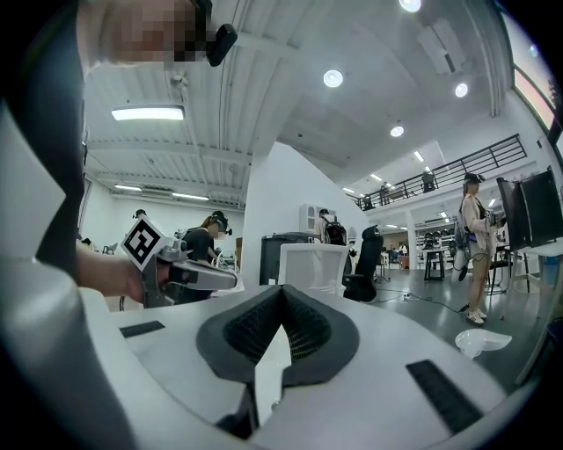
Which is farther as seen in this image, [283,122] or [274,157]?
[274,157]

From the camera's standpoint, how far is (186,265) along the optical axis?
0.18 metres

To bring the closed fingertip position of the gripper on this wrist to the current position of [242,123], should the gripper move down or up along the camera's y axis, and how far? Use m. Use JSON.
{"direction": "up", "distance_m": 1.535}

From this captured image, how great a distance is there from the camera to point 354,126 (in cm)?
393.6

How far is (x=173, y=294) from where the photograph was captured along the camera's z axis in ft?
0.58

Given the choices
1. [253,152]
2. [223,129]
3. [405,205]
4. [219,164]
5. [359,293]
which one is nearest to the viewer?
[359,293]

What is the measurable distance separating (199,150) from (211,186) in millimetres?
1820

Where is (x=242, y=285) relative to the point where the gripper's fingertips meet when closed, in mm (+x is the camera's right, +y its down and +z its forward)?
(-366, 551, 1054)

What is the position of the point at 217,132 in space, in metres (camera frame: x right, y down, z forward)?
(-1.062, -1.475, 1.845)

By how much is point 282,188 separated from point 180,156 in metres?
2.46

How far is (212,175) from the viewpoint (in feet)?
10.53

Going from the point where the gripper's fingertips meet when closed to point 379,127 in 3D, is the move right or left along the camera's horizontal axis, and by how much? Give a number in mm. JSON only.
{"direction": "right", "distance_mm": 3634}

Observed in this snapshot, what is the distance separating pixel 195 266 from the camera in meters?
0.19

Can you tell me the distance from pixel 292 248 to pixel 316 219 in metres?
2.40

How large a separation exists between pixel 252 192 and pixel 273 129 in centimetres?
94.4

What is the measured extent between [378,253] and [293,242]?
89.6 centimetres

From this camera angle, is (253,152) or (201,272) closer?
(201,272)

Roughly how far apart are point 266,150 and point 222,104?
0.96 metres

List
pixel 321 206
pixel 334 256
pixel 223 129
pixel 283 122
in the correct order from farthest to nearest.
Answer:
pixel 321 206
pixel 223 129
pixel 283 122
pixel 334 256

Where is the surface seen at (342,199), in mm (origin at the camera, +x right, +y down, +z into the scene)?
(1821, -640, 3776)

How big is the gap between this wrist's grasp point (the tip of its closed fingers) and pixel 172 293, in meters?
0.21

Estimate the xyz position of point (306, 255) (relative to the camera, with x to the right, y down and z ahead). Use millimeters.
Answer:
(153, 212, 806)

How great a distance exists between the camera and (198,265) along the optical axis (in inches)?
7.98

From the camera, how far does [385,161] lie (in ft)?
14.80

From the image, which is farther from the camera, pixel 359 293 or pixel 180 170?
pixel 180 170

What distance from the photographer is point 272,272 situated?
1524mm

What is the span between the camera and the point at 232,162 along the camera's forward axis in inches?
93.34
